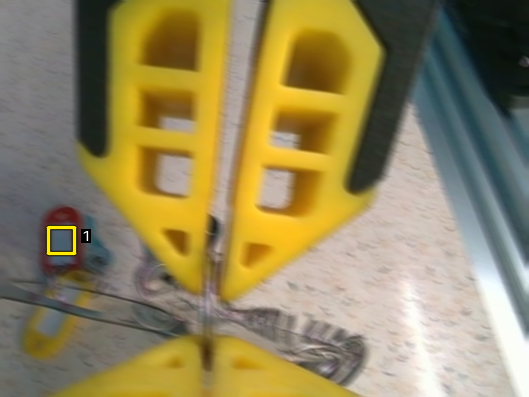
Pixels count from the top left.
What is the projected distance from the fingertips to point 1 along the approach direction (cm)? about 16.4 centimeters
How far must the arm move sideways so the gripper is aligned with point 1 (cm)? 8.4 centimeters left
